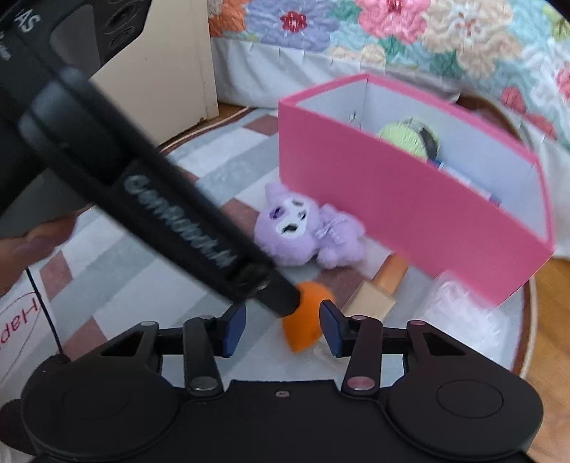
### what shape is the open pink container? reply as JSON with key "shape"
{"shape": "rectangular box"}

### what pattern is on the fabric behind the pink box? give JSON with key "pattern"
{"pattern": "floral"}

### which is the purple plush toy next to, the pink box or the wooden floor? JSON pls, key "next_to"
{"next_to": "pink box"}

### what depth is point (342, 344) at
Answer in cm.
9.6 centimeters.

